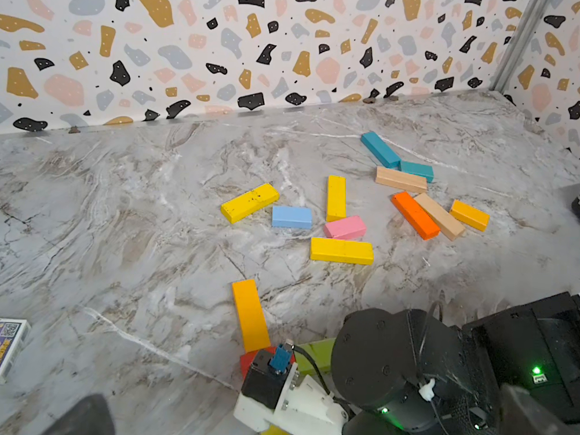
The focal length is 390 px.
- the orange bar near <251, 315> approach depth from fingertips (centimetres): 29.7
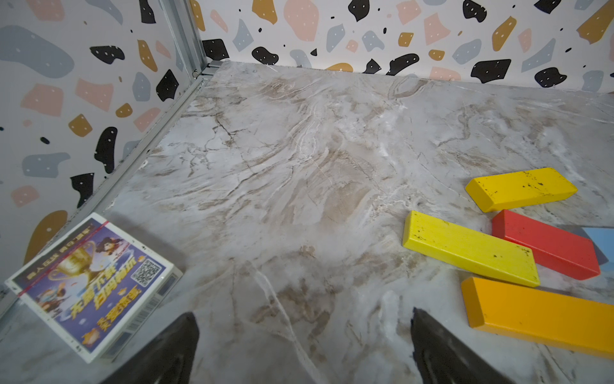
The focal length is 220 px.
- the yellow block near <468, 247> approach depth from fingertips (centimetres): 7.2
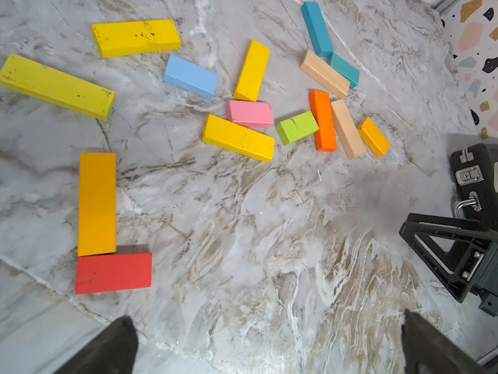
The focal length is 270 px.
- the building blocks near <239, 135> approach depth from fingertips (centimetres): 25.8
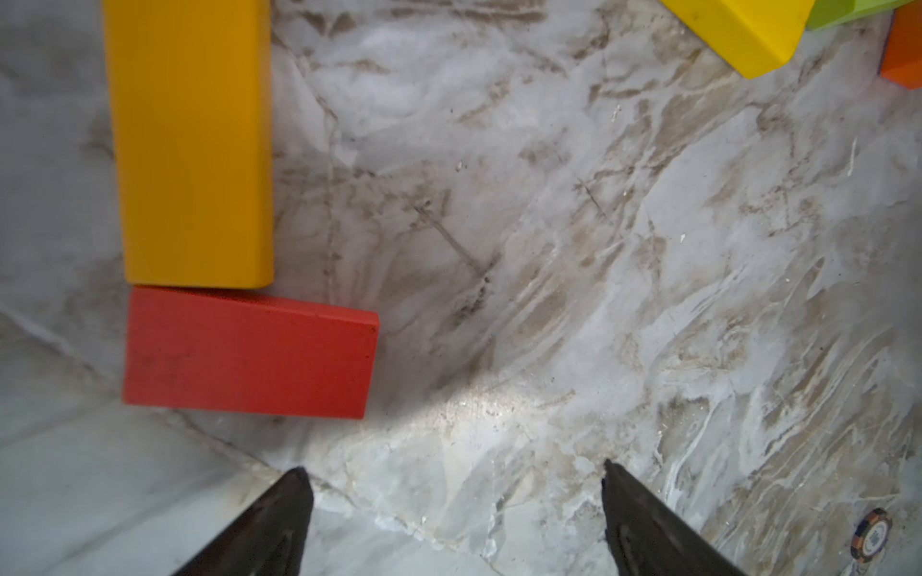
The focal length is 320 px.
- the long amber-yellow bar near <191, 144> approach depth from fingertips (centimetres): 2.5
